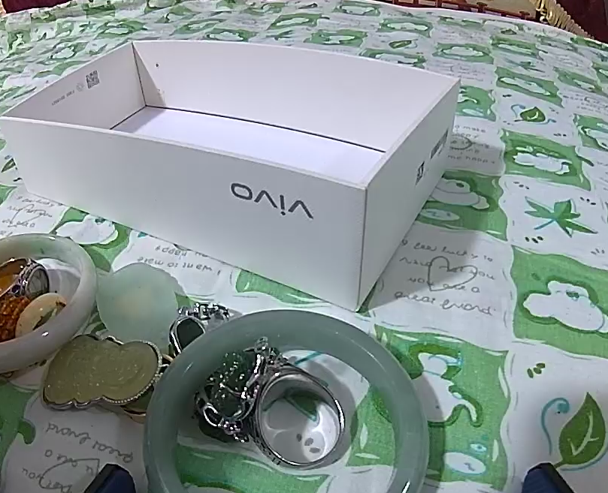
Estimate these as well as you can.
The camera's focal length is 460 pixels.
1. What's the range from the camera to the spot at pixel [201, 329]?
5.2 inches.
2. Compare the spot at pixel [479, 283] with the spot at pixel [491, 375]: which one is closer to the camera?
The spot at pixel [491, 375].
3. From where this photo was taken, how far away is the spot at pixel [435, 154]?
6.7 inches.
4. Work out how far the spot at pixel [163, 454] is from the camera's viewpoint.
3.9 inches.
